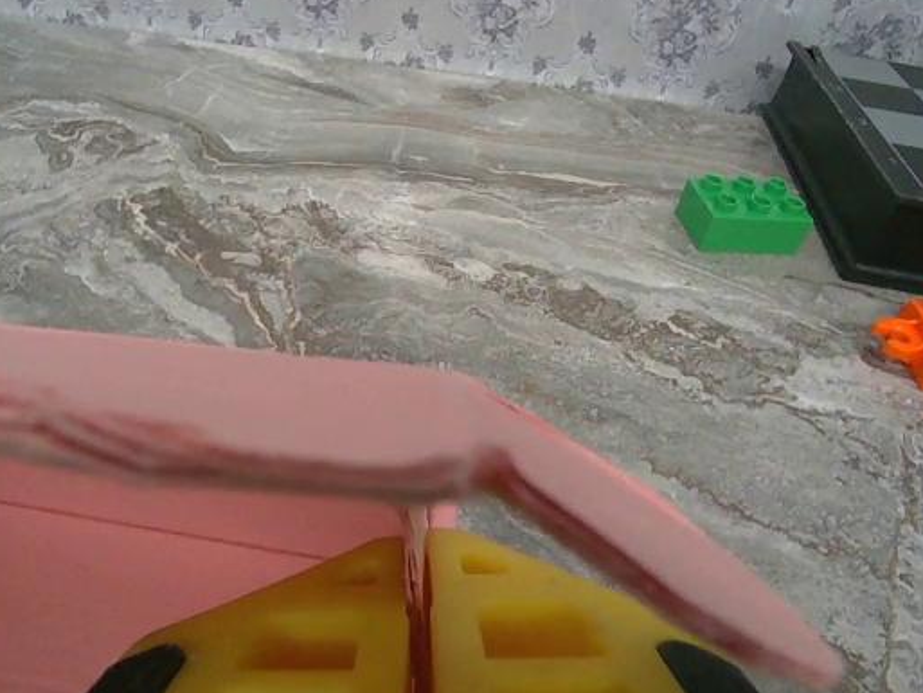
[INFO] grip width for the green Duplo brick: 3.5 centimetres
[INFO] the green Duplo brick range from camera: 30.6 centimetres
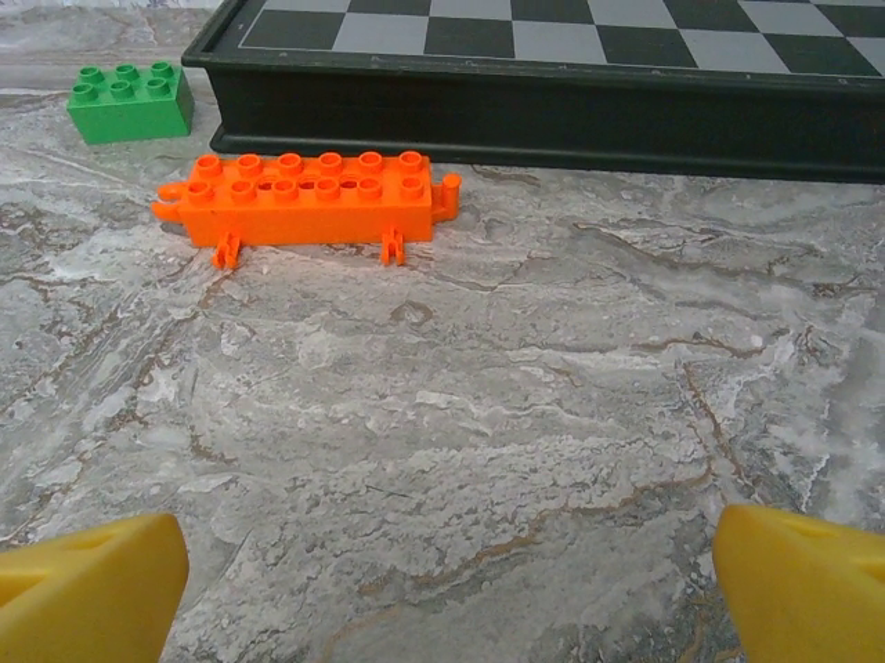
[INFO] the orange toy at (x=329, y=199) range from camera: 20.6 centimetres
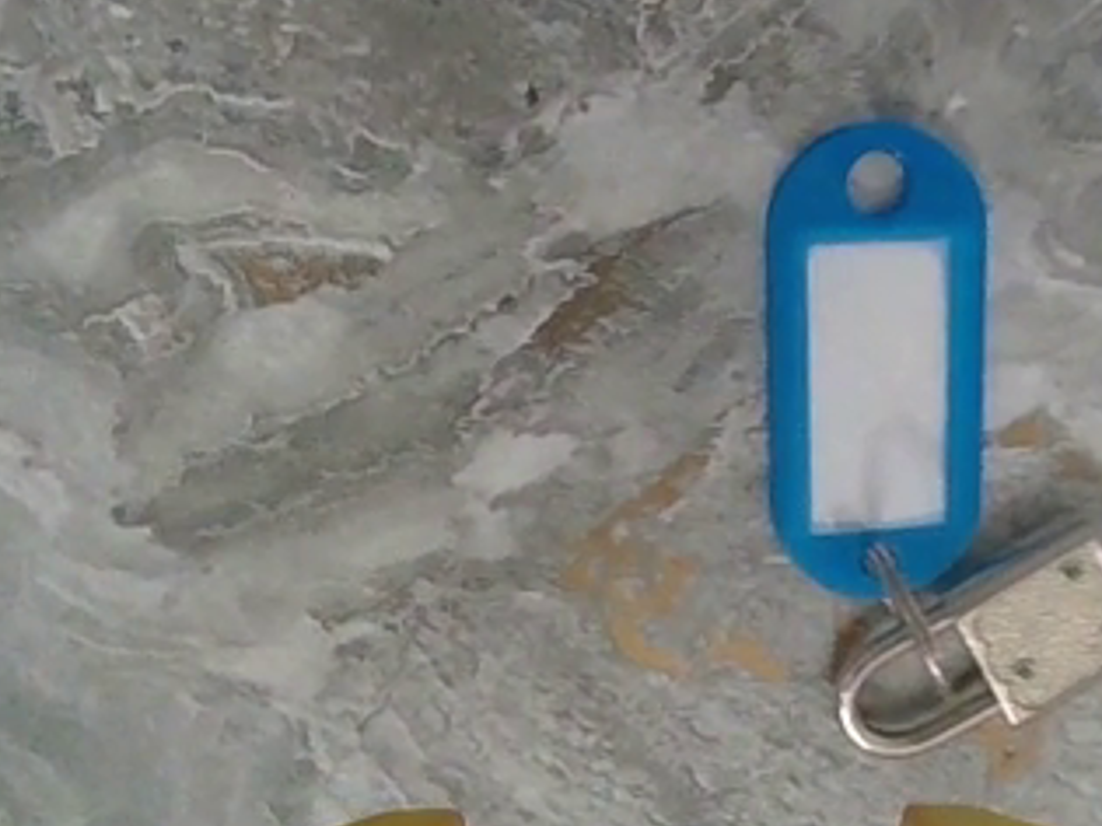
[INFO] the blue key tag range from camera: 13.7 centimetres
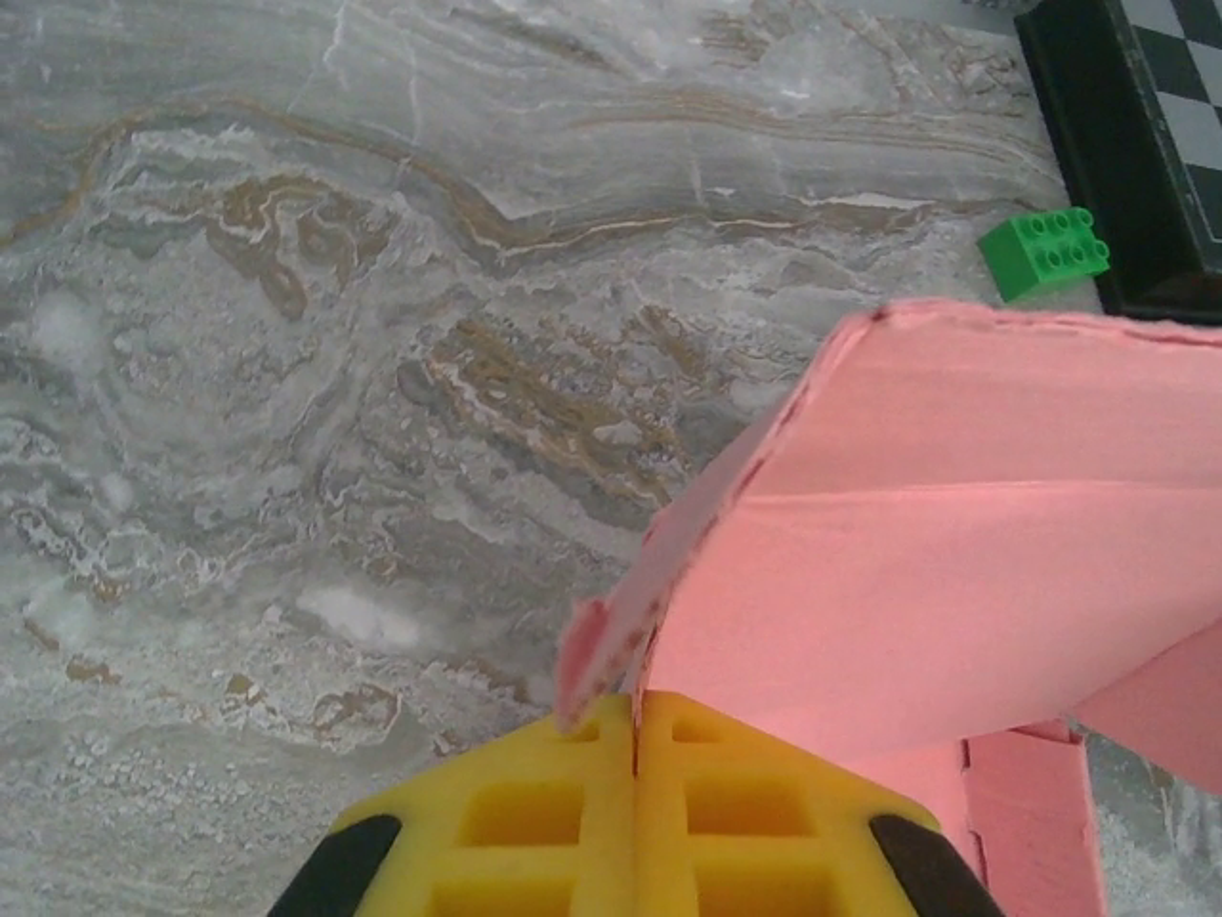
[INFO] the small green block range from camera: 31.7 centimetres
